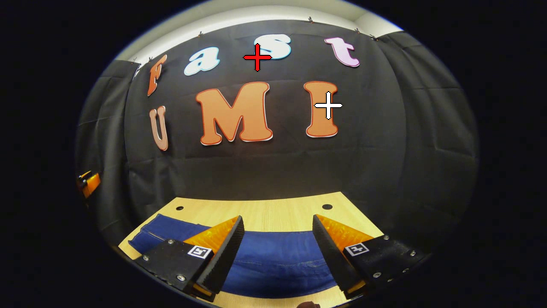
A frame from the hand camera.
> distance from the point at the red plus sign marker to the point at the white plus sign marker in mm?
About 405 mm apart.
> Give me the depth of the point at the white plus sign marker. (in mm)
I'd say 516 mm.
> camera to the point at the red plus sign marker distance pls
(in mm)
The point at the red plus sign marker sits about 449 mm away.
